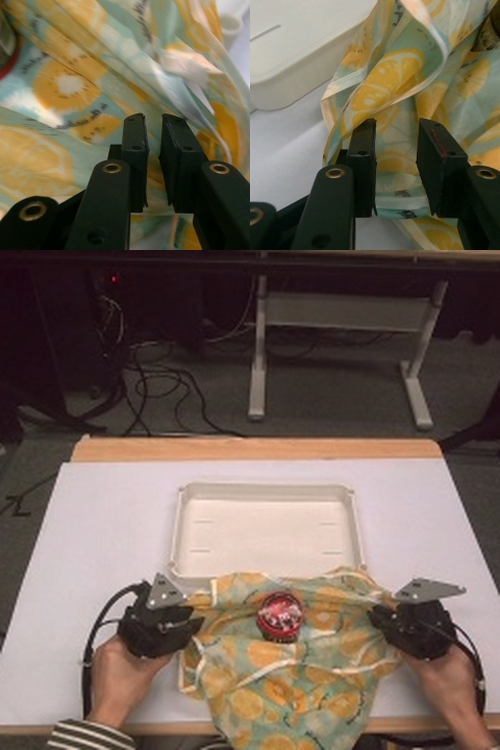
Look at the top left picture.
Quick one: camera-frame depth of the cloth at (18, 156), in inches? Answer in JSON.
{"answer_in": 4.5}
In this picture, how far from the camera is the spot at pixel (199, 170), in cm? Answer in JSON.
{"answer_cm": 7.1}
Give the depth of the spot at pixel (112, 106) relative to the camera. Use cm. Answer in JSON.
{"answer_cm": 13.8}
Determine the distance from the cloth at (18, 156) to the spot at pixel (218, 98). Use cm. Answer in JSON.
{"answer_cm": 9.7}
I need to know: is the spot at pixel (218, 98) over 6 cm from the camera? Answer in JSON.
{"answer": true}
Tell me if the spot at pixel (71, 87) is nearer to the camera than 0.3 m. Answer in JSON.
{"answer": true}
